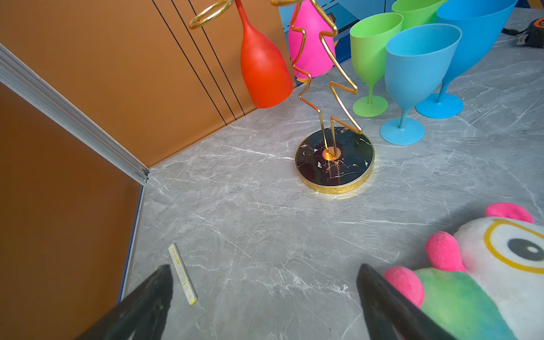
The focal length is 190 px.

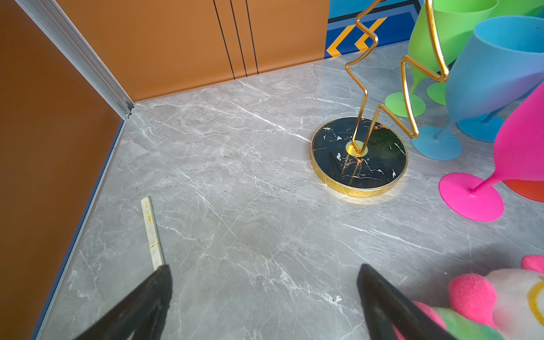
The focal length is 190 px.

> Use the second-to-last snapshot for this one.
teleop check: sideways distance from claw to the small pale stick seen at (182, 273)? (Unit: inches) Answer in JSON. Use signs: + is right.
{"right_in": -6.1}
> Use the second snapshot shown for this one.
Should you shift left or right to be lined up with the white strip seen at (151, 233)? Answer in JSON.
{"answer": "left"}
